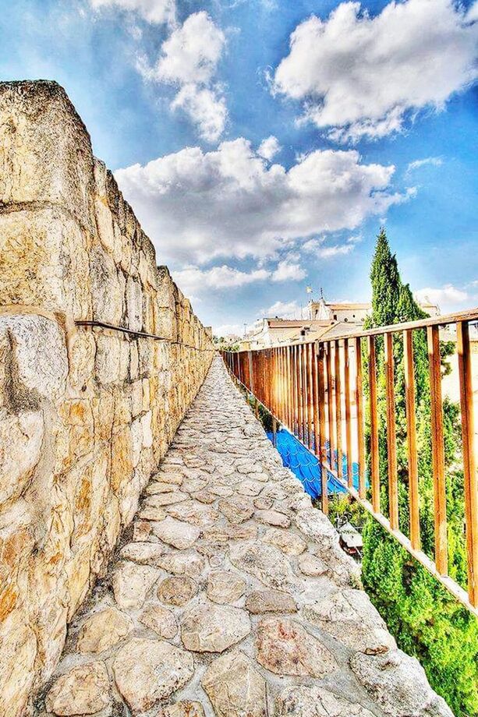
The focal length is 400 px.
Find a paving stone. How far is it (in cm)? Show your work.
Location: (351, 620)
Endpoints: (313, 602), (396, 645)
Apparent span = sqrt((396 - 313)^2 + (645 - 602)^2) = 93 px
True span: about 35.8 cm
Distance = focal length * true span / apparent span = 400 * 35.8 / 93 = 154.0 cm
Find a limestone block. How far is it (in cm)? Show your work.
Location: (150, 672)
Endpoints: (116, 685), (192, 655)
Apparent span = sqrt((192 - 116)^2 + (685 - 655)^2) = 82 px
True span: about 26.7 cm
Distance = focal length * true span / apparent span = 400 * 26.7 / 82 = 130.2 cm
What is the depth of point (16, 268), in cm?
143.4
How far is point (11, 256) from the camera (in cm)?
143.6
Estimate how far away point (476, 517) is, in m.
1.303
